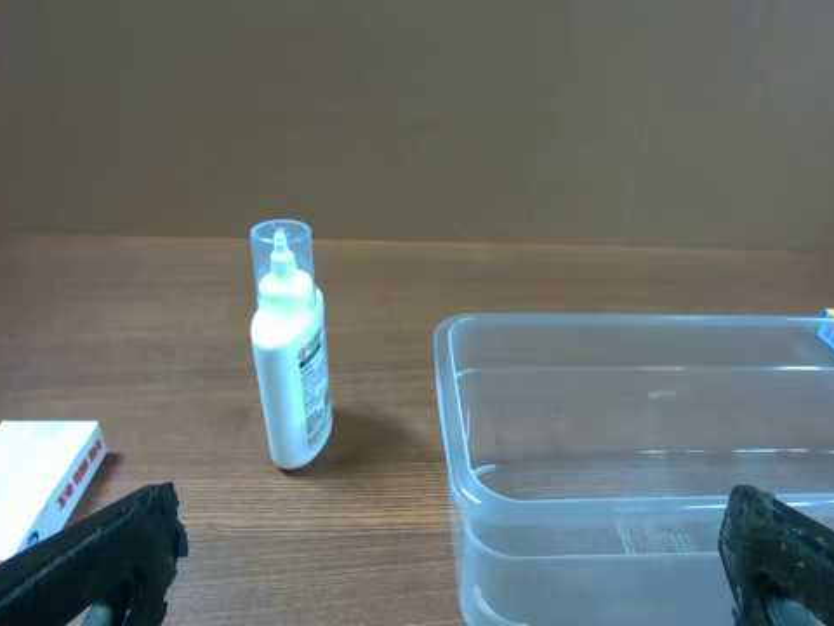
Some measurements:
Operator: If I pad the canvas so the container located at x=621, y=414 ends up centred, which side needs no padding, left or right?
Robot: left
Operator: If the wrist camera were remounted upside down, on which side of the small white bottle located at x=289, y=320 would the gripper show up in its photos, left or right?
Robot: left
